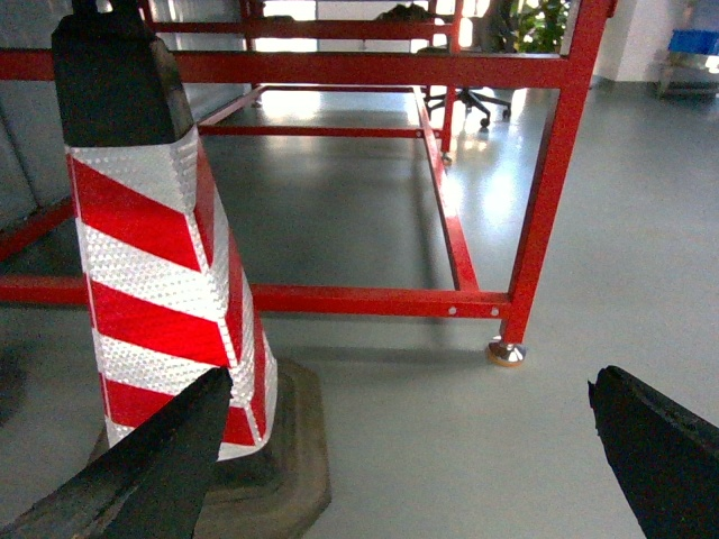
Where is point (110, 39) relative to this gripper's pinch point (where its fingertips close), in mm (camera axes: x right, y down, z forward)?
(-238, -236, 296)

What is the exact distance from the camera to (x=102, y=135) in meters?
0.418

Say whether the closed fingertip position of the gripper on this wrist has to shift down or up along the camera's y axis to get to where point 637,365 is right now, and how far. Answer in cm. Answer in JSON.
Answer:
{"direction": "down", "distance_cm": 14.9}

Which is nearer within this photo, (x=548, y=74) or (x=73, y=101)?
(x=73, y=101)

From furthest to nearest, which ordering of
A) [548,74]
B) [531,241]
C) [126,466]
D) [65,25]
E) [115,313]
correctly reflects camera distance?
[531,241]
[548,74]
[115,313]
[65,25]
[126,466]

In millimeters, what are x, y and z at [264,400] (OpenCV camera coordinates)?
(-148, 174, 641)

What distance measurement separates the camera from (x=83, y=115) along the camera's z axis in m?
0.409

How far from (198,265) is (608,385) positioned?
455 millimetres

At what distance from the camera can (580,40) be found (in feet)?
1.972

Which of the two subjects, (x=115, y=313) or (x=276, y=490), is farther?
(x=276, y=490)

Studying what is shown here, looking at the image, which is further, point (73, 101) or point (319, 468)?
point (319, 468)

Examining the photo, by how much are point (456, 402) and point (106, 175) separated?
649 millimetres

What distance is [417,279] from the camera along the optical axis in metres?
1.163

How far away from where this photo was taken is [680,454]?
0.077m

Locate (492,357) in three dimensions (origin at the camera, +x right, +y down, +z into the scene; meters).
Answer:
(0.249, 0.159, 0.900)

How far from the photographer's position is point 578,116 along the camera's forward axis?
65.1 cm

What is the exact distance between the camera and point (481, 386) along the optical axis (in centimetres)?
84.6

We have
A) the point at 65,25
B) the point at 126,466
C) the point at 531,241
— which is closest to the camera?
the point at 126,466

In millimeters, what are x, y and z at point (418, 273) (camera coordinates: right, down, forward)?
(132, -14, 1186)

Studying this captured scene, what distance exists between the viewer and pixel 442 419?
78.0cm

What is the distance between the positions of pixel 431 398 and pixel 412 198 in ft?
3.296

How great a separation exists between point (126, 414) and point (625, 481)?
0.589 m

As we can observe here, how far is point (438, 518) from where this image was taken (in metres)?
0.632

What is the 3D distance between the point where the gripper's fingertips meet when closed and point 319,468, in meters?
0.629

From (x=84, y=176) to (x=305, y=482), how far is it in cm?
48.6

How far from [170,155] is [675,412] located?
18.04 inches

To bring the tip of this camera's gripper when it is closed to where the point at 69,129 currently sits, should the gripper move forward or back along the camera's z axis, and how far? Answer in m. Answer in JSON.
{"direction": "forward", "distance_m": 0.312}
